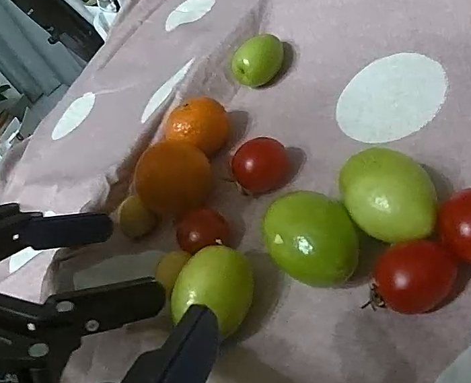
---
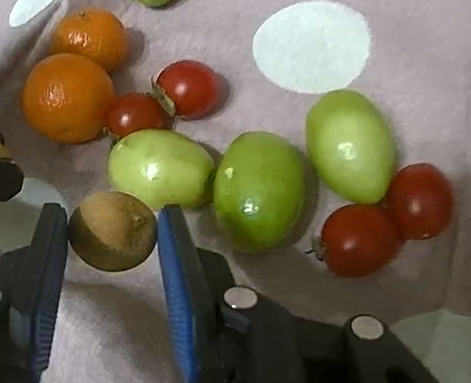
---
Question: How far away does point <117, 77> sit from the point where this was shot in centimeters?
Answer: 22.8

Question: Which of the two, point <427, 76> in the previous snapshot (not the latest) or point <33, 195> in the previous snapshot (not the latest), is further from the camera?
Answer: point <33, 195> in the previous snapshot (not the latest)

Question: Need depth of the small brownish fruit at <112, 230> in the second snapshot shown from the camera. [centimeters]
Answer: 11.5

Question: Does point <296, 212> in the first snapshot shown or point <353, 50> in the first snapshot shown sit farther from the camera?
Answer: point <353, 50> in the first snapshot shown

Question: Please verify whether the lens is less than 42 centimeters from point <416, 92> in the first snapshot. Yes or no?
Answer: Yes.

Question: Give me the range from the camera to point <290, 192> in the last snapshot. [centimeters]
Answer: 15.6

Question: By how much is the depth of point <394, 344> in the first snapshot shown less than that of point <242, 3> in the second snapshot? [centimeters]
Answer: 10.9

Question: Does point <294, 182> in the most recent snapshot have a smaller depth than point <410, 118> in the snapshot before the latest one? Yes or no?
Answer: Yes.

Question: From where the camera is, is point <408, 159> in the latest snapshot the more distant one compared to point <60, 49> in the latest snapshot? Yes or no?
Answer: No.

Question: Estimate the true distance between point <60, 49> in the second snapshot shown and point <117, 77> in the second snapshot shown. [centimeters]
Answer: 3.7

